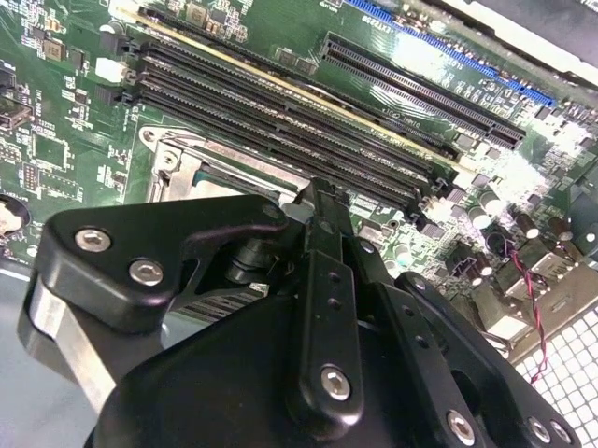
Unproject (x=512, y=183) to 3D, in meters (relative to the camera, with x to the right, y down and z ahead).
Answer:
(0.101, -0.018, 0.173)

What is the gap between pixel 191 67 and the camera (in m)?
0.15

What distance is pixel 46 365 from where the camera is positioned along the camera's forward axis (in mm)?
77

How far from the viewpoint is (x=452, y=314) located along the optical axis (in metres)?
0.11

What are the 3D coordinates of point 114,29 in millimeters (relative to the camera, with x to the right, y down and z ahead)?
(-72, -76, 144)

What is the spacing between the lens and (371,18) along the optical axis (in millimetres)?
138

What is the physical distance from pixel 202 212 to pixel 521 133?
132 mm

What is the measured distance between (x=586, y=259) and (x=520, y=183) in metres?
0.04

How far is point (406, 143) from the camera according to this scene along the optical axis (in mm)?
160

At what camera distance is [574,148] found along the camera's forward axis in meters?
0.16

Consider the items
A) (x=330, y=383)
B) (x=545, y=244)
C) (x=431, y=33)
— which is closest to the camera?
(x=330, y=383)

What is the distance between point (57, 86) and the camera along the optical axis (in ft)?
0.53

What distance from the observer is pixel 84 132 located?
17.3cm

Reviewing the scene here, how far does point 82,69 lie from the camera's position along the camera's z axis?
0.514ft

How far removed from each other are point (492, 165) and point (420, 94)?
0.179ft

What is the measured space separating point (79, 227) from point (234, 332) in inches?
1.42

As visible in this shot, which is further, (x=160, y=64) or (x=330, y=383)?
(x=160, y=64)

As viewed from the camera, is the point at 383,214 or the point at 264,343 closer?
the point at 264,343

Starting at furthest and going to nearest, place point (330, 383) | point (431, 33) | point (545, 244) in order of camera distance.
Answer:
point (545, 244) → point (431, 33) → point (330, 383)

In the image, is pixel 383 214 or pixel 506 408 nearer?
pixel 506 408

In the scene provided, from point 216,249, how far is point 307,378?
0.146 ft

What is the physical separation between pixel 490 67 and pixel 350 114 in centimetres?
5.5

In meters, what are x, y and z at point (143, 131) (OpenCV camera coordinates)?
(-0.070, -0.042, 0.168)
